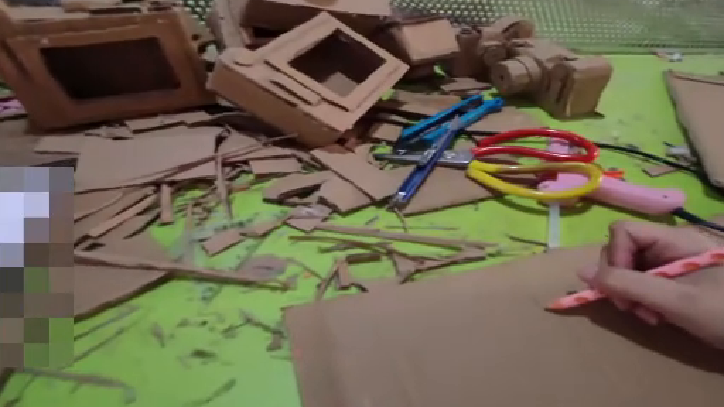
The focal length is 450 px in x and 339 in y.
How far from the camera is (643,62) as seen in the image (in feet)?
2.03

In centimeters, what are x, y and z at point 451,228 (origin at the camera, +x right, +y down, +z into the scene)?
(6.8, 2.4, 32.9)

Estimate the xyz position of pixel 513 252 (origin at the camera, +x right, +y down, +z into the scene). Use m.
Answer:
(0.107, 0.045, 0.303)

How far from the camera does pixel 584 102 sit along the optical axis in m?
0.45

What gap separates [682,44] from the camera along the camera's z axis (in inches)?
27.09

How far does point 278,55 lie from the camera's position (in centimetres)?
37.2

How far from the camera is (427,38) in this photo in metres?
0.46

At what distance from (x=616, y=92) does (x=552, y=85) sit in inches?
5.74

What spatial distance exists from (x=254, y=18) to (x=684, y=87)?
54.6cm

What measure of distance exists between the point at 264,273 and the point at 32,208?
17.2 centimetres

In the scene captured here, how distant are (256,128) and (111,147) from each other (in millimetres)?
108

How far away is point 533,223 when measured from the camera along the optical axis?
12.98 inches

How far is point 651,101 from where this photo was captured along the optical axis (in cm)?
50.6

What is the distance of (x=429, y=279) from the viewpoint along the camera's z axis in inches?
11.32

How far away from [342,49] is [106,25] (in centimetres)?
18.1

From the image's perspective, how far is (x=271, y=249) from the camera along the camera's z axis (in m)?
0.32

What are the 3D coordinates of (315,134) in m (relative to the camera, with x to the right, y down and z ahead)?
(-0.035, -0.075, 0.377)
